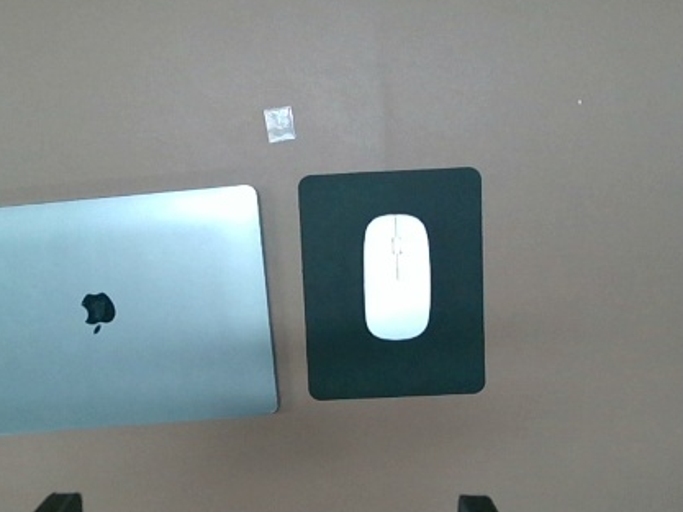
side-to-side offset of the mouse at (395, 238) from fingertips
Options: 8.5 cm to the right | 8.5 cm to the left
8.5 cm to the right

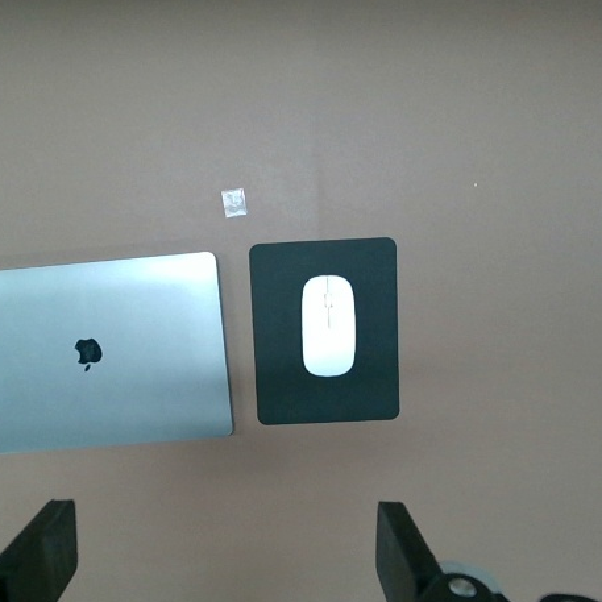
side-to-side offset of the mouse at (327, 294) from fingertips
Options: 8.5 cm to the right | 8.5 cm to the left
8.5 cm to the right

